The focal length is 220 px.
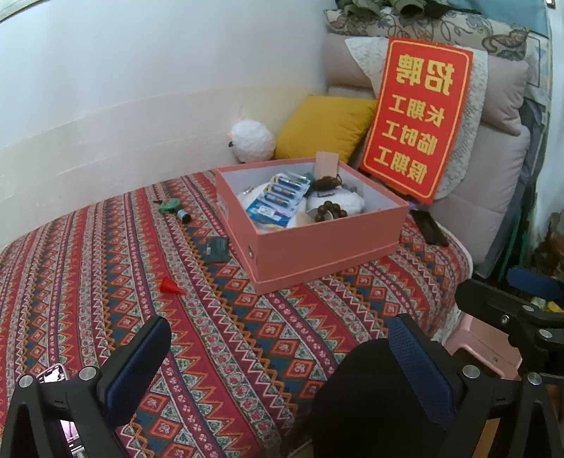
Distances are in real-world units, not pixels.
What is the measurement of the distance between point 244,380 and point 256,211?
29.1 cm

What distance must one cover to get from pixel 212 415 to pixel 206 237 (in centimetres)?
37.0

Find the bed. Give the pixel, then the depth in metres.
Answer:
[106, 268], 0.389 metres

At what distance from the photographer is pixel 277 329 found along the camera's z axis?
0.317 meters

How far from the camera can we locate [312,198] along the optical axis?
477 millimetres

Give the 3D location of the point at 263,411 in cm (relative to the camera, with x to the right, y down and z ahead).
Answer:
(-2.3, 22.3, 21.4)

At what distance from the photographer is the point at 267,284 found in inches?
14.18

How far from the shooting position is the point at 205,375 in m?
0.247

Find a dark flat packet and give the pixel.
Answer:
[217, 249]

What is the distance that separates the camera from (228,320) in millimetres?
326

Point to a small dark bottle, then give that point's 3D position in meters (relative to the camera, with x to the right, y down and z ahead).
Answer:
[184,217], at (-0.249, -0.040, 0.538)

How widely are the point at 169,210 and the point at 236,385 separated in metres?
0.500

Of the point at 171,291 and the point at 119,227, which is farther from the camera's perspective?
the point at 119,227

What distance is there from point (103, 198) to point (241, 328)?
2.493 ft

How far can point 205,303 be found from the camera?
34.8 centimetres

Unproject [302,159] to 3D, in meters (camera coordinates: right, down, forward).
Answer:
(0.057, -0.204, 0.602)

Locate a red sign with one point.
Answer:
(420, 120)

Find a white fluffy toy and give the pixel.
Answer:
(252, 141)

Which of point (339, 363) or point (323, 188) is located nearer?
point (339, 363)

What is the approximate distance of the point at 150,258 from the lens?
426mm

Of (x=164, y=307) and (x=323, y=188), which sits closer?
(x=164, y=307)

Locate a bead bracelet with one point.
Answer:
(330, 210)

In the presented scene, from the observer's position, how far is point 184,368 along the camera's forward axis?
251 millimetres
